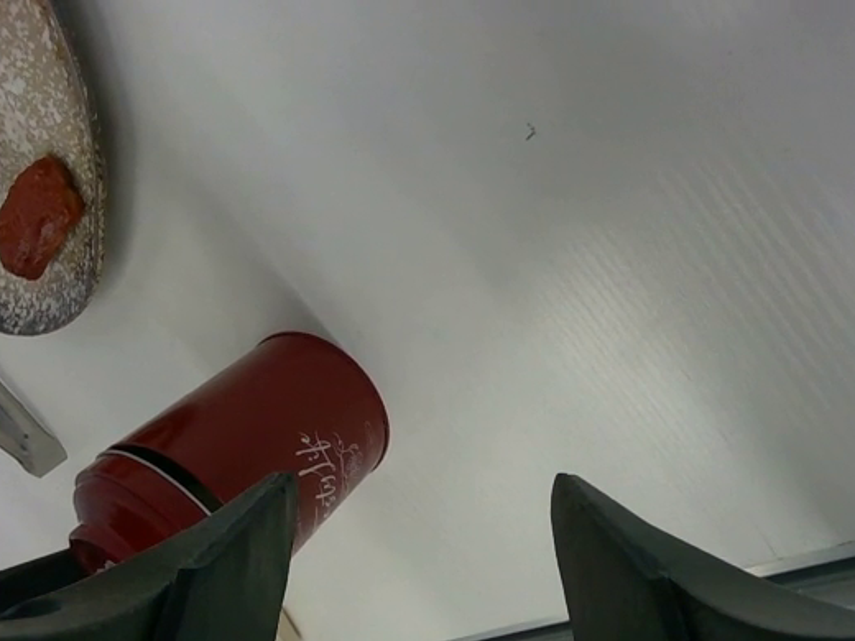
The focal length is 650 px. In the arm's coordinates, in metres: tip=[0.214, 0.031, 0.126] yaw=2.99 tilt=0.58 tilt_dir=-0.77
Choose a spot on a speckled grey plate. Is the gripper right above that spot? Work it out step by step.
Speckled grey plate: pixel (7, 81)
Where the gripper would land: (574, 307)
Offset right in the picture ≈ -0.276 m
Offset up in the picture ≈ 0.070 m
Picture right, in the arm's axes = (cos(yaw), sin(yaw)) = (cos(2.99), sin(2.99)) = (-0.989, 0.151)
Picture up, in the arm's axes = (-sin(yaw), cos(yaw)) = (-0.151, -0.989)
Move = offset right · picture right + offset up · picture up = -0.276 · (-0.989, 0.151) + 0.070 · (-0.151, -0.989) = (0.262, -0.111) m
Target = tip + move = (0.214, 0.031) + (0.262, -0.111) = (0.476, -0.080) m
Distance to move = √(0.262² + (-0.111)²) = 0.285 m
Lined up (within 0.02 m)? 0.285 ≥ 0.02, so no
